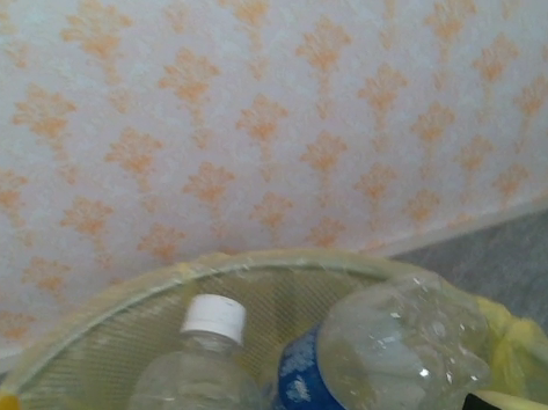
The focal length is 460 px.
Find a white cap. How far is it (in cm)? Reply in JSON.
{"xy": [211, 314], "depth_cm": 22.7}
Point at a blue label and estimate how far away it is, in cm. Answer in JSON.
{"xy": [308, 403], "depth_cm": 20.9}
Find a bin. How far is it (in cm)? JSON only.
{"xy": [74, 381], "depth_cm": 22.2}
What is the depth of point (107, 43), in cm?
40.9
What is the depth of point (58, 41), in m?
0.40
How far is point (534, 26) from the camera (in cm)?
50.9
